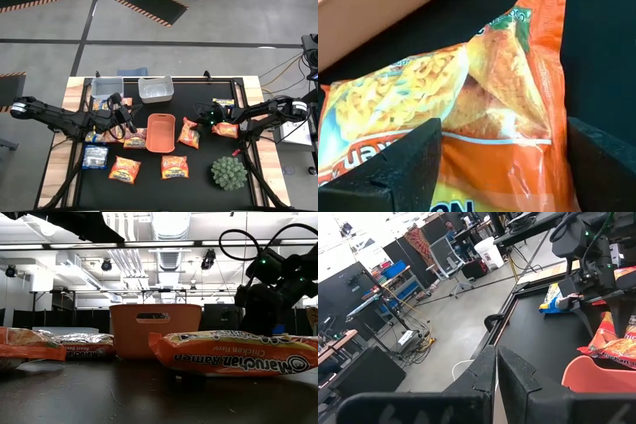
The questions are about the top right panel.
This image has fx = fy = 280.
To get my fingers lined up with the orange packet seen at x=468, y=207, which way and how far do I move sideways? 1.5cm to the left
